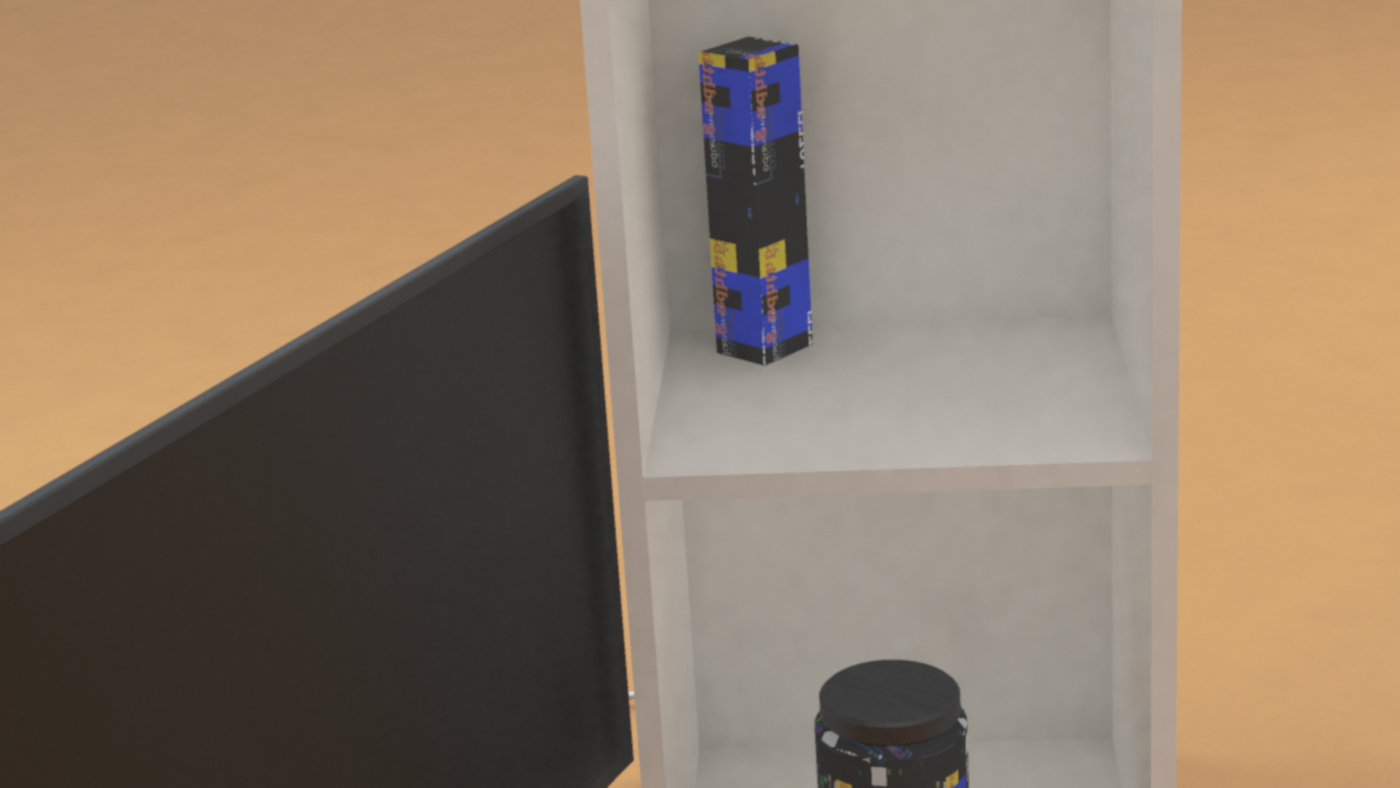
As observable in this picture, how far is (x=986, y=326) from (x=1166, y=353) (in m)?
0.237

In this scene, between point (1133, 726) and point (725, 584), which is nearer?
point (1133, 726)

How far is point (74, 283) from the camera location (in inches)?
107.50

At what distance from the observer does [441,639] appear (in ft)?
4.122

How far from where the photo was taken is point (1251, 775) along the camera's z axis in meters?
1.643

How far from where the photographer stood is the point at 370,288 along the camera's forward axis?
265.6 centimetres

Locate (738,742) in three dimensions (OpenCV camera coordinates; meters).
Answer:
(0.025, 0.227, 1.687)

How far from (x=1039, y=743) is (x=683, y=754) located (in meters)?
0.251

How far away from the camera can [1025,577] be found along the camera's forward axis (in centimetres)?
163.2

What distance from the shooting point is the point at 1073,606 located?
1.638m

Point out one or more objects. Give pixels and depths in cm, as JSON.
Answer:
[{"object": "jar", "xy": [891, 728], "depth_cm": 143.9}]

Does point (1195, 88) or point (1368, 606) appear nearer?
point (1368, 606)

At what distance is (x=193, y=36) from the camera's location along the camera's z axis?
3786 millimetres

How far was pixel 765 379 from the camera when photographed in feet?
4.916

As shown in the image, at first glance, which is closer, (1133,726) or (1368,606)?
(1133,726)

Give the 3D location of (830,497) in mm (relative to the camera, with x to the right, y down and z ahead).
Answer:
(82, 65, 1620)

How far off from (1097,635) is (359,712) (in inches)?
23.88

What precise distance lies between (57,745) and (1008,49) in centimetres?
74.3
